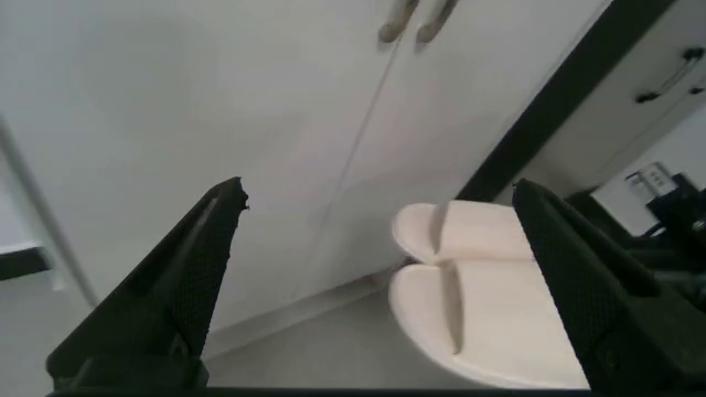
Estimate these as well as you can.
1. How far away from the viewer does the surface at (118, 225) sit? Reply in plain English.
Somewhere near 0.294 m.
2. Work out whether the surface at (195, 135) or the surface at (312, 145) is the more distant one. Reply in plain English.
I think the surface at (312, 145).
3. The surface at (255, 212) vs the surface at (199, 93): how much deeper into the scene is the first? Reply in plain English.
The surface at (255, 212) sits 0.124 m further back.
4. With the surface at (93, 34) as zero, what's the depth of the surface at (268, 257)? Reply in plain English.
By about 0.258 m.
